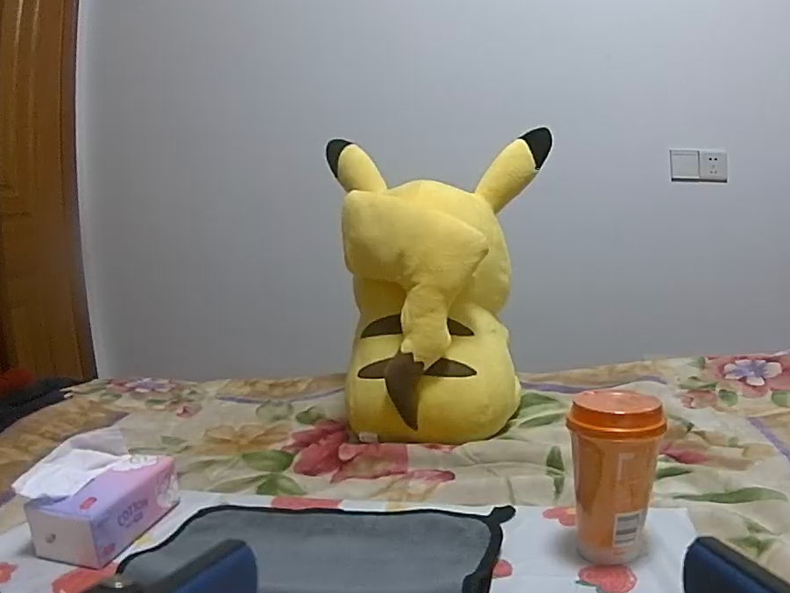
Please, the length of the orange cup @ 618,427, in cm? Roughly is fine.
14 centimeters
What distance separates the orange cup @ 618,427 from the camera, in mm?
491 millimeters
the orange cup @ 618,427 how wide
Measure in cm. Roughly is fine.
6 centimeters
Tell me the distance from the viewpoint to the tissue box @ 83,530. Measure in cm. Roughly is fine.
49 centimeters
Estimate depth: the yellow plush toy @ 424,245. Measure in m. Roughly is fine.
0.80 meters
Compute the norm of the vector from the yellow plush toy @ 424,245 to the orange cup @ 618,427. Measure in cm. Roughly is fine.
41 centimeters
